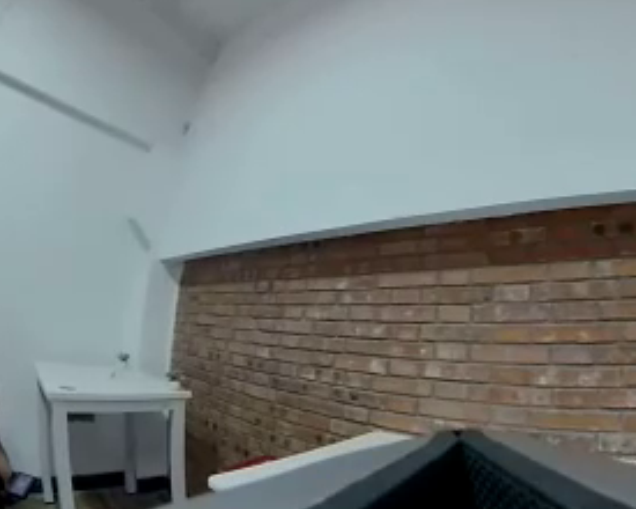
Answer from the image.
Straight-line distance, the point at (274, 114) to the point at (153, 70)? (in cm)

They're about 131 cm apart.

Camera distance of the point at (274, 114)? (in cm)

Depth: 177 cm.

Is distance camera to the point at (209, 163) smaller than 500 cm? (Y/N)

Y

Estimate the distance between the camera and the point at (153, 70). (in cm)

Maybe 242 cm.

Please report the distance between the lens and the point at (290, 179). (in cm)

Roughly 151 cm from the viewpoint.

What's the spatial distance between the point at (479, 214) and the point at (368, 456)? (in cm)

~95 cm

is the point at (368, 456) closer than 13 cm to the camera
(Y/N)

Y

